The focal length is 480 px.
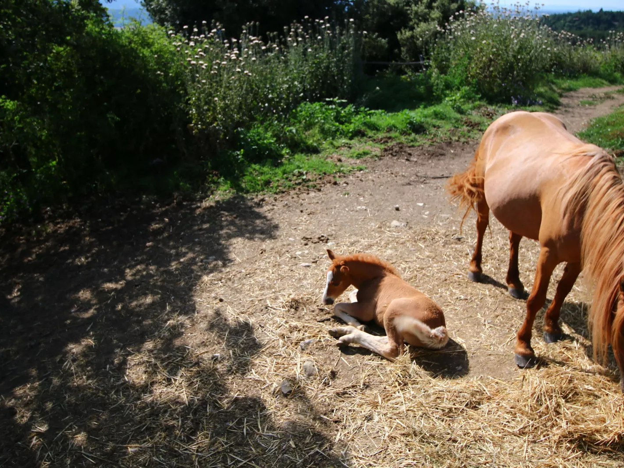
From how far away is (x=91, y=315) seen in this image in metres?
4.77

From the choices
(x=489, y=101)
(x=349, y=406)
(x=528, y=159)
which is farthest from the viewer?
(x=489, y=101)

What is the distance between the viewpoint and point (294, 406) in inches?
136

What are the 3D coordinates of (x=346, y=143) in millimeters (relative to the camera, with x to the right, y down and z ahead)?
(645, -1689, 9006)

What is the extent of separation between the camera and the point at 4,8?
18.1ft

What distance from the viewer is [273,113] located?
9.43m

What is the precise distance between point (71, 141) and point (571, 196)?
255 inches

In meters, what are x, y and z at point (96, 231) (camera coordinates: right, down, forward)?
(-2.92, -0.03, 6.62)

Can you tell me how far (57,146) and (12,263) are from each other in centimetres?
184

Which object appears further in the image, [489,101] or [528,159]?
[489,101]

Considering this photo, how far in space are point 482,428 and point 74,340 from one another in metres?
3.49

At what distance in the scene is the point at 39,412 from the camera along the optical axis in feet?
11.8

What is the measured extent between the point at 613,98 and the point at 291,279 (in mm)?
12058

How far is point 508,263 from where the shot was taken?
16.7 ft

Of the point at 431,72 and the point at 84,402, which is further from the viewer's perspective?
the point at 431,72

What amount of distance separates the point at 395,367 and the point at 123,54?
250 inches

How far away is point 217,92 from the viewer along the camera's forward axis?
8349 mm

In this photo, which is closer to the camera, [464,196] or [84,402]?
[84,402]

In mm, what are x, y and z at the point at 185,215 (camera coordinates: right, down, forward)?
(-1780, -262, 6859)

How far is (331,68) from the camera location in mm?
11056

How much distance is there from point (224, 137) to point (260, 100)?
1383mm

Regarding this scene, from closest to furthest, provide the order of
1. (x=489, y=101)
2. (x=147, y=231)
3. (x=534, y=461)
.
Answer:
(x=534, y=461)
(x=147, y=231)
(x=489, y=101)

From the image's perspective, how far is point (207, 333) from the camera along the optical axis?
4290 mm
